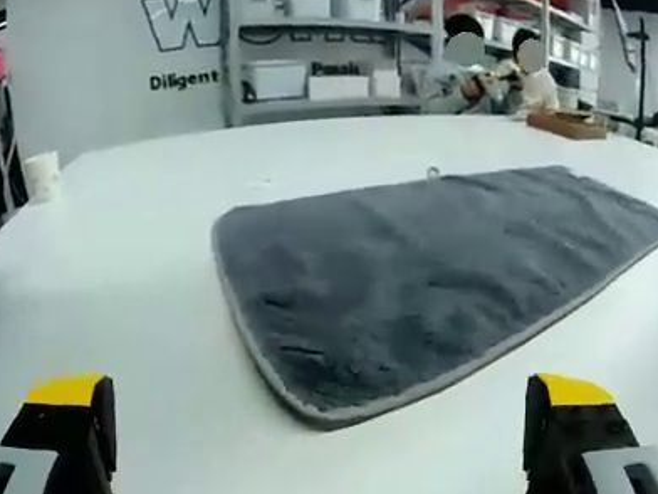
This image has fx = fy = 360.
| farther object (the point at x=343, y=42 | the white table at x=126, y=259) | point at x=343, y=42 |
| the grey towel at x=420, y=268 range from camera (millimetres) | 316 |
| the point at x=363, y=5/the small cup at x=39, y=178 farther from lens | point at x=363, y=5 |
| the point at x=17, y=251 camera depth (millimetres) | 350 |
